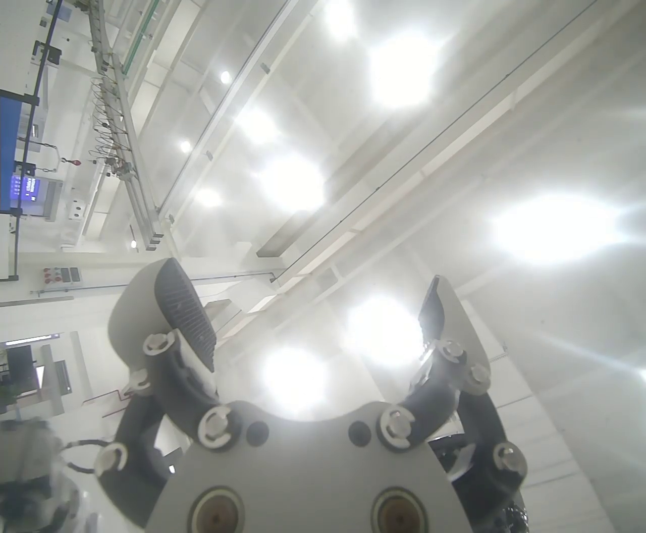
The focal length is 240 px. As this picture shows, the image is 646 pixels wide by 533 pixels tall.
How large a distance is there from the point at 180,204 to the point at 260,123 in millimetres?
2128

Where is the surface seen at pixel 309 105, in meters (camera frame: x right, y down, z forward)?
(-0.077, -2.675, 3.970)

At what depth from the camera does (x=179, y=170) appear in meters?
4.502

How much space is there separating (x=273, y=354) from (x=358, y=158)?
4921 millimetres

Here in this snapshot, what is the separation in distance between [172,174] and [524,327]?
691.1 cm

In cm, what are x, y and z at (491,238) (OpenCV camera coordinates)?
(295.4, -44.6, 391.5)

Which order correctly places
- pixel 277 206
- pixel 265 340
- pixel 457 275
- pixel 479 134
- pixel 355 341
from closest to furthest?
1. pixel 479 134
2. pixel 457 275
3. pixel 277 206
4. pixel 355 341
5. pixel 265 340

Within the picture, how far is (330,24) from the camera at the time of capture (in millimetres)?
3304

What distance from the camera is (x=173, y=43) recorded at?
3.615 metres

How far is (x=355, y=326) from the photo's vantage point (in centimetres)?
572.2

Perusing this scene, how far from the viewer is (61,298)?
313.3 cm

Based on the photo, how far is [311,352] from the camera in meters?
5.799

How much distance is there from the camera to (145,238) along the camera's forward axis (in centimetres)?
439.5

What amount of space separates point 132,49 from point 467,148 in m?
5.543

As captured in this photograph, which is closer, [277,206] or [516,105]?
[516,105]

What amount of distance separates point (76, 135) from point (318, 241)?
4.764 meters

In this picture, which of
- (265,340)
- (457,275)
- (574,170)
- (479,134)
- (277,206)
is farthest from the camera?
(265,340)

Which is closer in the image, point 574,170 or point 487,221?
point 574,170

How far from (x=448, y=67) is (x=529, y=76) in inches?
41.14

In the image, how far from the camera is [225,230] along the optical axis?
5312mm

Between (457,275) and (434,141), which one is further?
(457,275)

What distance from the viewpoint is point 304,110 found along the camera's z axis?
402.2 centimetres

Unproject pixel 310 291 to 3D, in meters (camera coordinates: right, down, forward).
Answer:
(-0.075, 0.659, 6.168)
